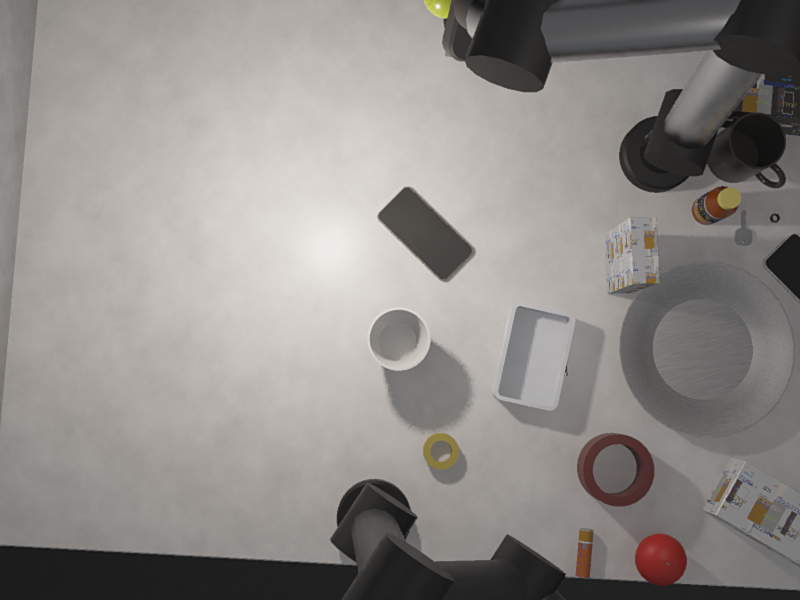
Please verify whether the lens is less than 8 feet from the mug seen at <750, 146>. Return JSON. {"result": true}
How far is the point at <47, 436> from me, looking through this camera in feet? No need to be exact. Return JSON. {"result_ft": 5}
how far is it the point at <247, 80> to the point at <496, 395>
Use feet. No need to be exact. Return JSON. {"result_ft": 2}
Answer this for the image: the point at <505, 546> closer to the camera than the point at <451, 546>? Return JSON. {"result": true}
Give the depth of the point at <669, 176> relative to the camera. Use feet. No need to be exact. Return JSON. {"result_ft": 5}
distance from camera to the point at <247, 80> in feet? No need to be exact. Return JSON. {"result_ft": 5}
